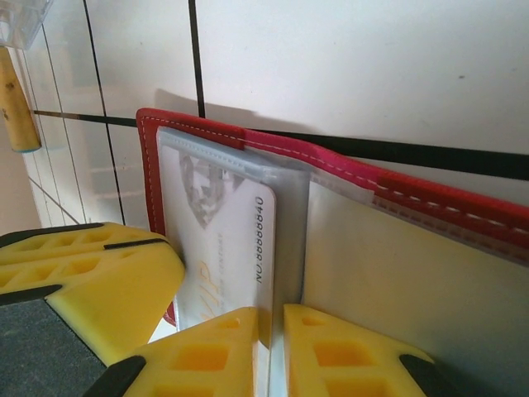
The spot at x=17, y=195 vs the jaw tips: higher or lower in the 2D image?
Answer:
Higher
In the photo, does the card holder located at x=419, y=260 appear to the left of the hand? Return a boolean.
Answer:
False
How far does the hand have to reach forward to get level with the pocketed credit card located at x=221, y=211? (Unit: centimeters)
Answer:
1.5cm
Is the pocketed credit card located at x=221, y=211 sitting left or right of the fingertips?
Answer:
Left
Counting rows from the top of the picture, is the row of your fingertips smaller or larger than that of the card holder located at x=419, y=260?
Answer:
Larger
